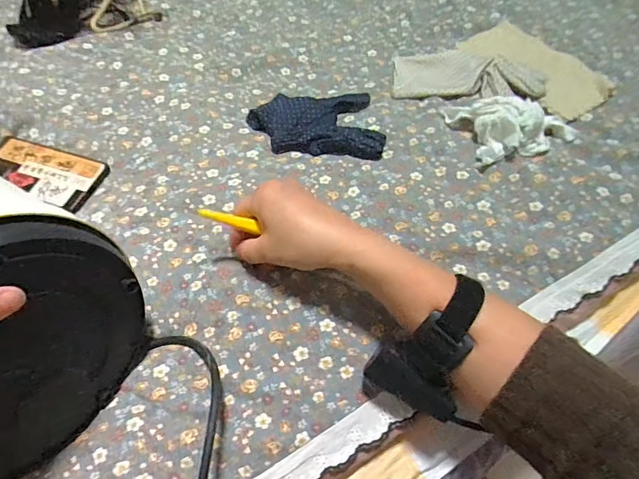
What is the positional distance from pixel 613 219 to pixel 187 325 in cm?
42.1

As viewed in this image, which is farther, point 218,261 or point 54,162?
point 54,162

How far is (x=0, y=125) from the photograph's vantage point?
1.751 feet

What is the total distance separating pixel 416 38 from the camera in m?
0.61

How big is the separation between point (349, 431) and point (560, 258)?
0.25 meters

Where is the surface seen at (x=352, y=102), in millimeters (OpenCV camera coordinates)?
(41, -172, 525)

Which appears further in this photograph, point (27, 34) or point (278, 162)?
point (27, 34)

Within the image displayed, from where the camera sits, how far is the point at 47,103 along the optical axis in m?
0.55

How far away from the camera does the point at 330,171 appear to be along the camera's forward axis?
0.47 meters

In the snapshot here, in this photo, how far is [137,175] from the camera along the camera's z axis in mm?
472

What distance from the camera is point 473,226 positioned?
42.2cm

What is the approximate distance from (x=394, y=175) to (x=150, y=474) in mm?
357

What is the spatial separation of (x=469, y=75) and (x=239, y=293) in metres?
0.39

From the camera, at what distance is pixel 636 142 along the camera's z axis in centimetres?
42.9

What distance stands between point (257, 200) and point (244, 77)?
30.8 cm

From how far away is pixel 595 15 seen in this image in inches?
22.05

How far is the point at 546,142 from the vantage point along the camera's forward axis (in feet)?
1.48

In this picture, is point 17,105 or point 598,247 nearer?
point 598,247

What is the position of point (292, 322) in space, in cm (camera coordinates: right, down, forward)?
(-2.4, 7.4, 37.2)

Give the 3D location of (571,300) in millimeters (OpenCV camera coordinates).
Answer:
(238, 58, 394)

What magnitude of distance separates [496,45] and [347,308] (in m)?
0.42

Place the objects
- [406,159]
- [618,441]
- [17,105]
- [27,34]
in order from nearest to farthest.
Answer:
1. [618,441]
2. [406,159]
3. [17,105]
4. [27,34]

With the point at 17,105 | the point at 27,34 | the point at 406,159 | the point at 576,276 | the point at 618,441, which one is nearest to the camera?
the point at 618,441
